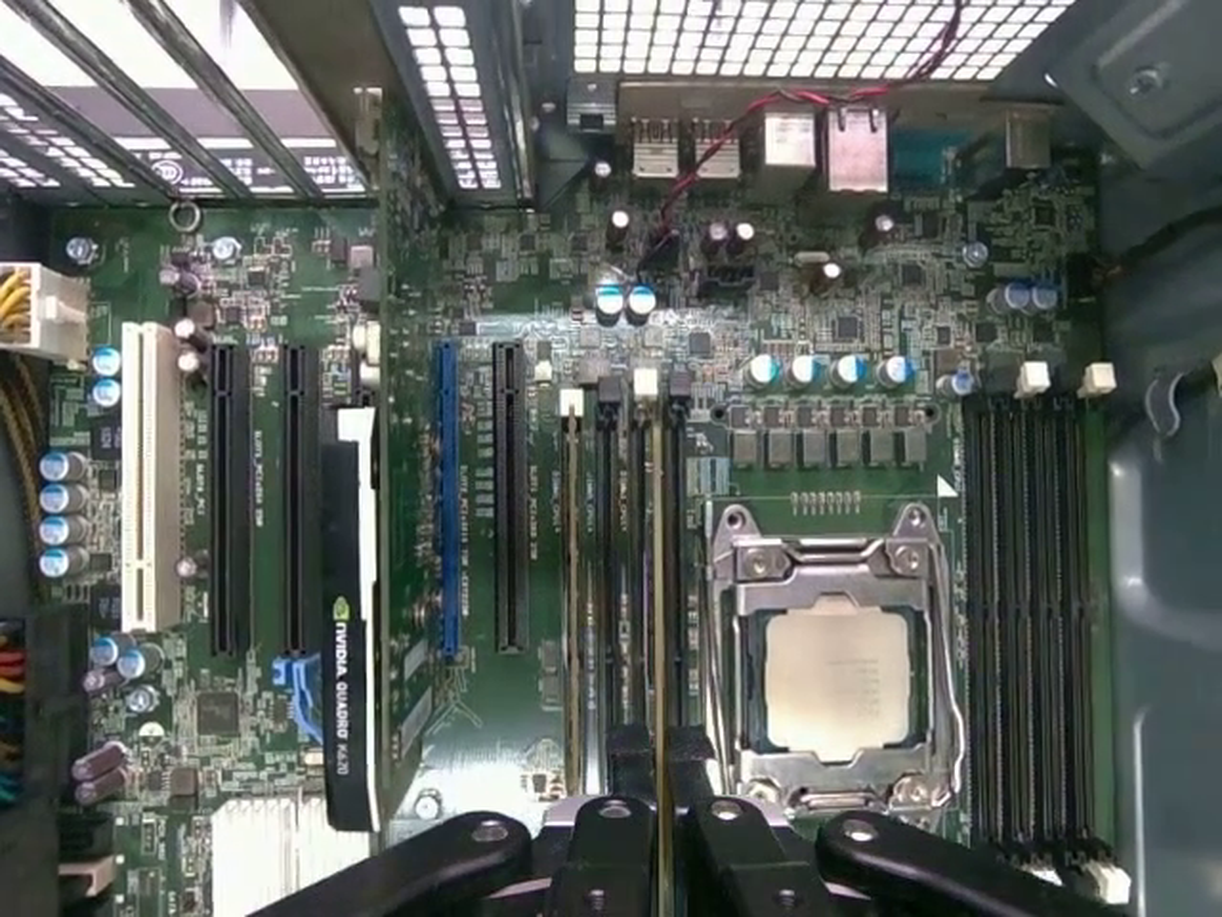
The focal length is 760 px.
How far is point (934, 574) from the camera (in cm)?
22.9
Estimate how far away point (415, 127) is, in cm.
17.5
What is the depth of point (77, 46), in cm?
14.6
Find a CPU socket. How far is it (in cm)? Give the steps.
Location: (833, 711)
Edge pixels: (711, 665), (951, 665)
Size in the image = 951 − 711 = 240 px
Actual size ≈ 7.3 cm
Distance from the camera = focal length × actual size ÷ size in the image = 760 × 7.3 ÷ 240 = 23.1 cm
